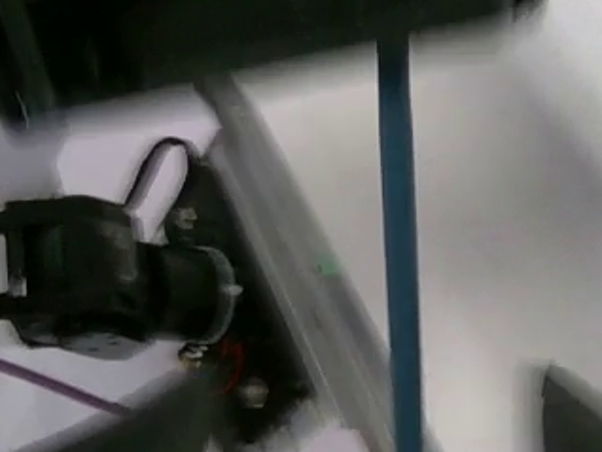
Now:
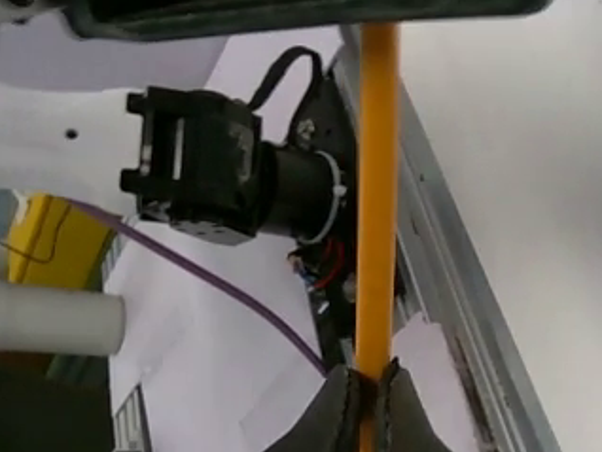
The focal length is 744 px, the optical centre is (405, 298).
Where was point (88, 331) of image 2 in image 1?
out of view
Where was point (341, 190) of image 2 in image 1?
[236, 289]
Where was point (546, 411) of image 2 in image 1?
out of view
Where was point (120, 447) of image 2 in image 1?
out of view
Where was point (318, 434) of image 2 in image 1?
on the gripper
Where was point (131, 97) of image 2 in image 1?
out of view
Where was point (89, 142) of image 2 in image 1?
out of view
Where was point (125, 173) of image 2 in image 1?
out of view
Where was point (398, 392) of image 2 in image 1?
on the gripper
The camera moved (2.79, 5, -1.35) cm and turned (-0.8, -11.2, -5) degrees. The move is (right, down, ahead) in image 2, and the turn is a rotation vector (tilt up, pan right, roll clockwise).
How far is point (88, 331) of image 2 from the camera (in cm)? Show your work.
Match in image 1: out of view, so can't triangulate
Depth: about 91.3 cm
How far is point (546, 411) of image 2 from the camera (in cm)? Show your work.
Match in image 1: out of view, so can't triangulate
Depth: about 36.2 cm
